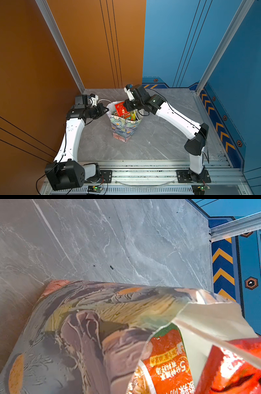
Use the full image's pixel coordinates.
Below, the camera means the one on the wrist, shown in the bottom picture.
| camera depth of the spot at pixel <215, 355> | 15.0cm. |
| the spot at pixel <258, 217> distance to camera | 84.3cm. |
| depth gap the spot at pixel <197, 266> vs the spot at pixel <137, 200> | 21.9cm. |
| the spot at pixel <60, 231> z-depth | 36.6cm. |
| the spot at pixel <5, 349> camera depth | 28.3cm. |
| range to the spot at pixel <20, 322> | 30.2cm. |
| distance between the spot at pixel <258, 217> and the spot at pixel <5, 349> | 92.3cm. |
